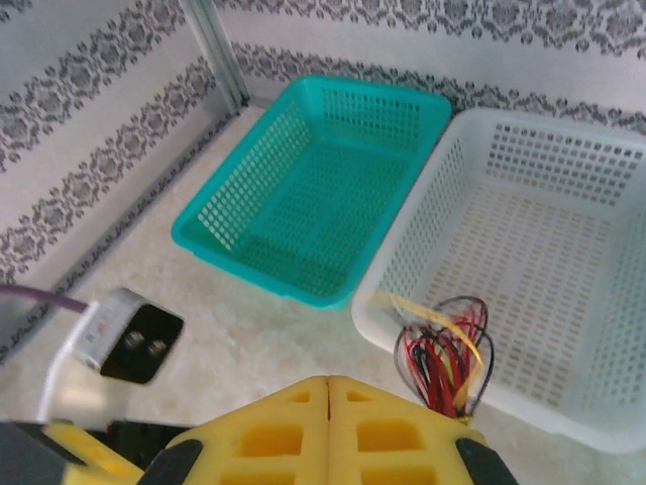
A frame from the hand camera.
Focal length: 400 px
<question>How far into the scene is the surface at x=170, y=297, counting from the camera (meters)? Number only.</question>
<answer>0.587</answer>
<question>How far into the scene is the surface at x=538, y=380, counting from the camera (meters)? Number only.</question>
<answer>0.420</answer>
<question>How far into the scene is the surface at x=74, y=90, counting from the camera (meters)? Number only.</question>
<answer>0.593</answer>
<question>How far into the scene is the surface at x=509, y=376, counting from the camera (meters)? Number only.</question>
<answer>0.428</answer>
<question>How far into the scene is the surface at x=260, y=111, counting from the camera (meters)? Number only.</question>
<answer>0.804</answer>
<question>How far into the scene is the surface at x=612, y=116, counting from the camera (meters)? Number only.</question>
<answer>0.486</answer>
